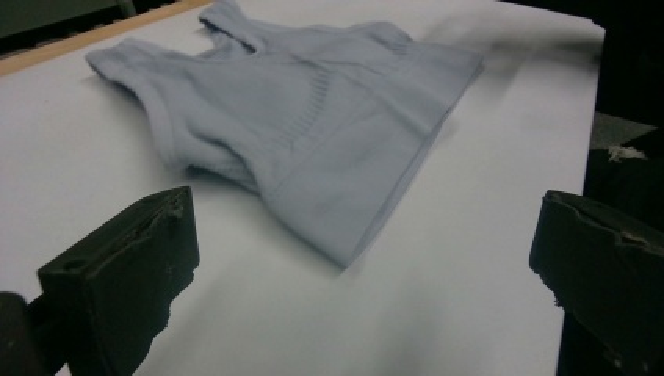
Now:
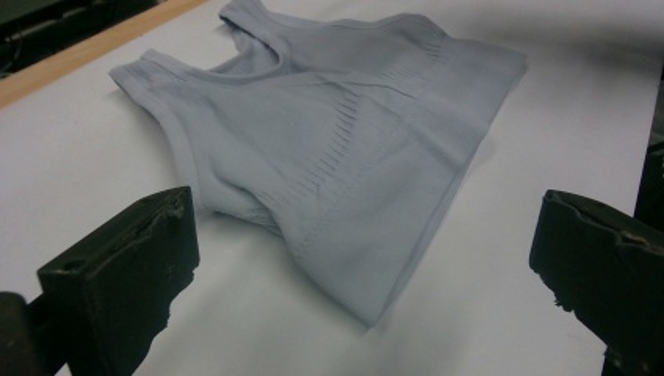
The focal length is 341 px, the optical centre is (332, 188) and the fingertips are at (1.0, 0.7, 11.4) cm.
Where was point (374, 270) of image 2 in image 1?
[347, 216]
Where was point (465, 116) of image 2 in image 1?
[430, 93]
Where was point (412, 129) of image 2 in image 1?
[381, 100]
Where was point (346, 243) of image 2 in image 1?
[319, 191]
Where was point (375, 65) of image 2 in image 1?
[346, 54]
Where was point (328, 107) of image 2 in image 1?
[301, 80]
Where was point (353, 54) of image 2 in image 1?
[325, 48]
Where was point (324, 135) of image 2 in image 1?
[298, 102]
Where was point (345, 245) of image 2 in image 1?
[318, 192]
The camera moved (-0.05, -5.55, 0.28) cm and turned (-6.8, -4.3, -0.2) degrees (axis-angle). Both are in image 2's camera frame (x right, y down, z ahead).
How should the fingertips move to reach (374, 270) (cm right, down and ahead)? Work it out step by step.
In image 1: (347, 216)
Lens distortion: small
Without the rotation = (347, 216) rotated by (6.8, 4.3, 0.2) degrees = (373, 176)
Disparity in y = 176 - 270 = -94 px
Pixels from centre = 176 - 188 = -12 px
Depth = (focal length * move down - pixels from centre * move ahead) / disparity = (341 * (-5.55) - (-12) * 0.28) / (-94) = (-1892.55 - (-3.36)) / (-94) = -1889.19 / (-94) = 20.1 cm
Right of the camera = (x - centre x) * depth / focal length = (374 - 332) * 20.1 / 341 = 2.5 cm
Down from the camera = (y - centre y) * depth / focal length = (270 - 188) * 20.1 / 341 = 4.8 cm
Offset = (right, down, depth) - fingertips = (2.5, 4.8, 20.1) - (1.0, 0.7, 11.4) = (1.5, 4.1, 8.7) cm
Between the fingers? no
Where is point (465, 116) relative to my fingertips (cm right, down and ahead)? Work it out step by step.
In image 1: (430, 93)
Lens distortion: small
Without the rotation = (430, 93) rotated by (6.8, 4.3, 0.2) degrees = (464, 45)
Disparity in y = 45 - 116 = -71 px
Pixels from centre = 45 - 188 = -143 px
Depth = (focal length * move down - pixels from centre * move ahead) / disparity = (341 * (-5.55) - (-143) * 0.28) / (-71) = (-1892.55 - (-40.04)) / (-71) = -1852.51 / (-71) = 26.1 cm
Right of the camera = (x - centre x) * depth / focal length = (465 - 332) * 26.1 / 341 = 10.2 cm
Down from the camera = (y - centre y) * depth / focal length = (116 - 188) * 26.1 / 341 = -5.5 cm
Offset = (right, down, depth) - fingertips = (10.2, -5.5, 26.1) - (1.0, 0.7, 11.4) = (9.2, -6.2, 14.7) cm
Between the fingers? no
